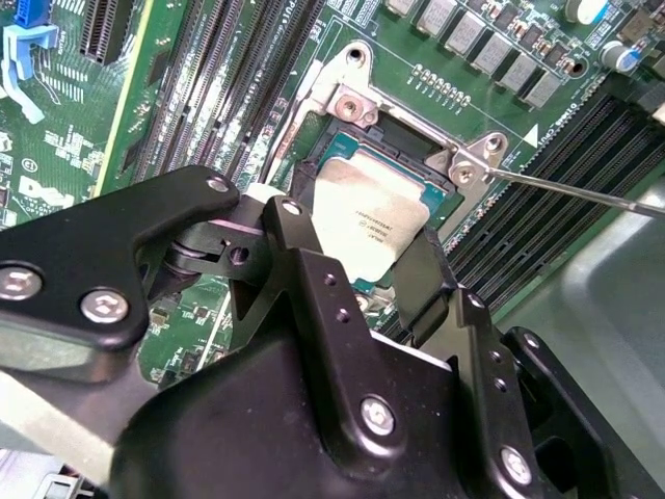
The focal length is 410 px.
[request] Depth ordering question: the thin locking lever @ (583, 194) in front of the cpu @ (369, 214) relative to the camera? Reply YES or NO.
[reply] YES
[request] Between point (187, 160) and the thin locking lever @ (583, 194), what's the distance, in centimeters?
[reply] 12.1 centimeters
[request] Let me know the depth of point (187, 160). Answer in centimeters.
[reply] 14.1 centimeters
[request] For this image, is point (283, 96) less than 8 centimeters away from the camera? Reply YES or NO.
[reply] NO
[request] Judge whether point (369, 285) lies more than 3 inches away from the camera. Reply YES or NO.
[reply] YES
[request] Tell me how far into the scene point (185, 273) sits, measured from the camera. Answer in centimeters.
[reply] 10.5 centimeters
